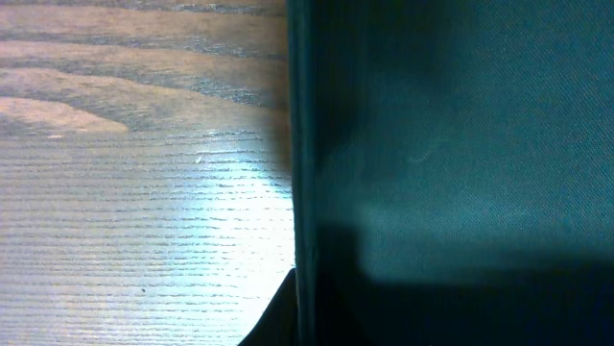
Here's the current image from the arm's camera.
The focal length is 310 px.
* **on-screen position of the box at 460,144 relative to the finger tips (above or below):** above
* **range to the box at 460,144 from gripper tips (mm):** 78
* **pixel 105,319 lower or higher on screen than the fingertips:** lower
